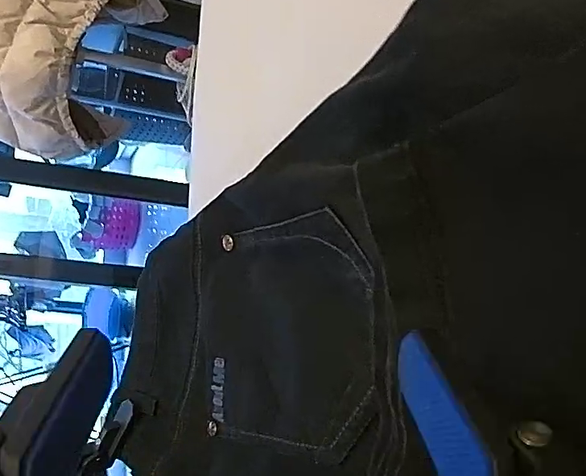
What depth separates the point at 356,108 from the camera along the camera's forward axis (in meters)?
0.217

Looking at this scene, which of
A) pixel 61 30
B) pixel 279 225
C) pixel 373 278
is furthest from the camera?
pixel 61 30

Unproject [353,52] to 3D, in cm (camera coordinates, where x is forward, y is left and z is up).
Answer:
(24.0, -3.2, 9.4)

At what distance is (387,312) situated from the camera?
188 millimetres

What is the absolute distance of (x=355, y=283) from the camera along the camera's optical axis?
8.17 inches

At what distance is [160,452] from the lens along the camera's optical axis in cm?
32.4

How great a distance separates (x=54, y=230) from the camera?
253.1 cm

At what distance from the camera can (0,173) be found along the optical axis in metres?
1.211

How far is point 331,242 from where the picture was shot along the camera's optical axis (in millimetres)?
225

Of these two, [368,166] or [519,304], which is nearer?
[519,304]

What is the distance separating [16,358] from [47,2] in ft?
6.459

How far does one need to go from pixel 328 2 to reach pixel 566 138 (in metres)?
0.185

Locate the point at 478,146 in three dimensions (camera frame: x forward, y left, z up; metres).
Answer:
(0.157, -0.063, 0.030)

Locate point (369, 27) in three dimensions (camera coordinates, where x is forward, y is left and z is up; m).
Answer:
(0.230, -0.040, 0.104)

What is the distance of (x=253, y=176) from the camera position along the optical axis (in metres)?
0.295

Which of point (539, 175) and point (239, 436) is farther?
point (239, 436)

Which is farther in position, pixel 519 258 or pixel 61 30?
pixel 61 30

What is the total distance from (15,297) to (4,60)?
68.00 inches

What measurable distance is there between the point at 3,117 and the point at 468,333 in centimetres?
112.7

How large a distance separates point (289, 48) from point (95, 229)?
8.012 ft

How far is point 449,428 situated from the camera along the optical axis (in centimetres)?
9.5

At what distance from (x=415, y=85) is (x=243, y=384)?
18.5 centimetres

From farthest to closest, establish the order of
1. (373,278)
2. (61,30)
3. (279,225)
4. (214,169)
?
(61,30) > (214,169) > (279,225) > (373,278)
